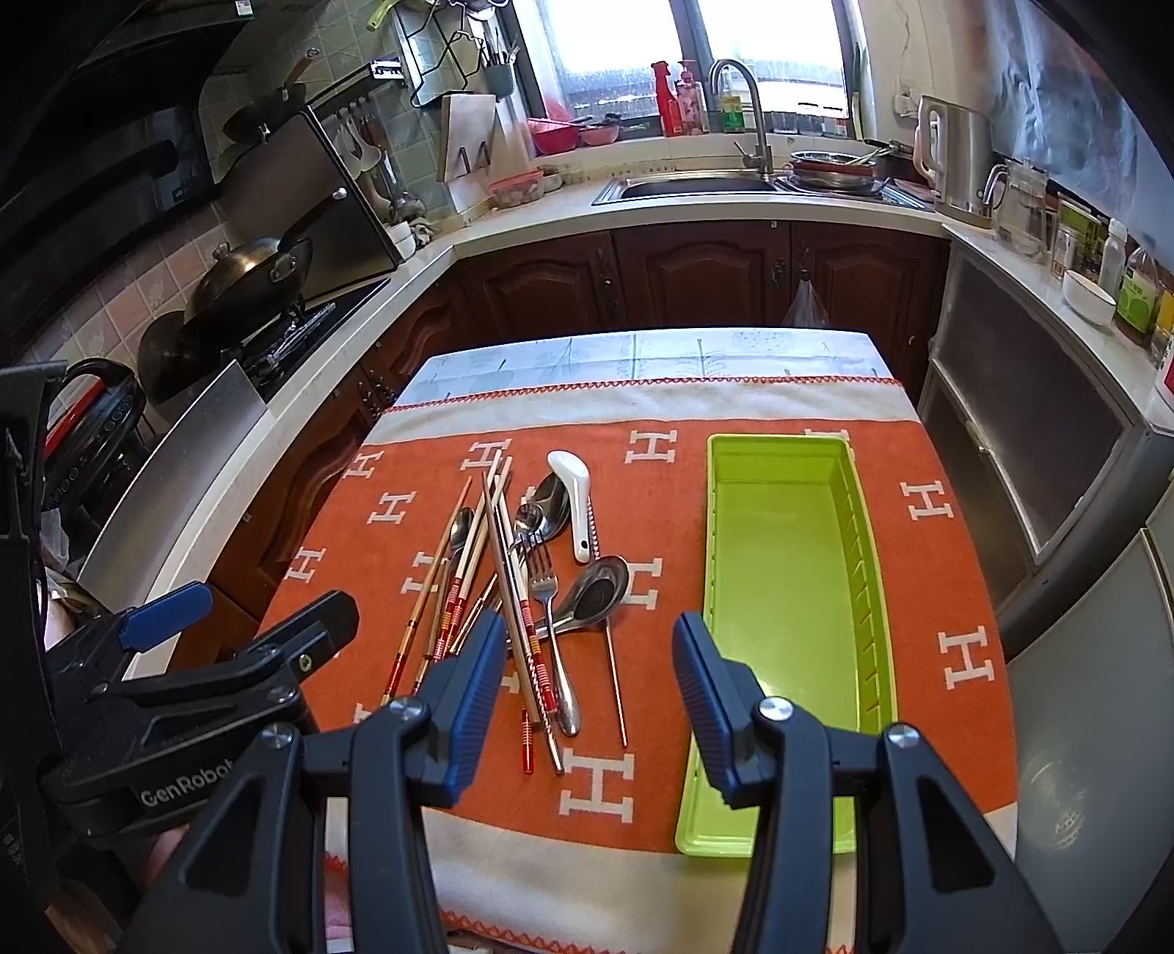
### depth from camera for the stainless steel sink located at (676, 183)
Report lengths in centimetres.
Approximately 93.7 centimetres.

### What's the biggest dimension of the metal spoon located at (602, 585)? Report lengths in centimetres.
6.6 centimetres or so.

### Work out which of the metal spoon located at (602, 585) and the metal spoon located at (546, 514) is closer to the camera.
It looks like the metal spoon located at (602, 585) is nearer.

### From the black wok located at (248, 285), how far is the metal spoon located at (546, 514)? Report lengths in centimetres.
It's about 64.5 centimetres.

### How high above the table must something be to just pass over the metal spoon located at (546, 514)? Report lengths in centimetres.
Its top is 2.2 centimetres up.

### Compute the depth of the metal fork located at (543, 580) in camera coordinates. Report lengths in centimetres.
Roughly 34.6 centimetres from the viewpoint.

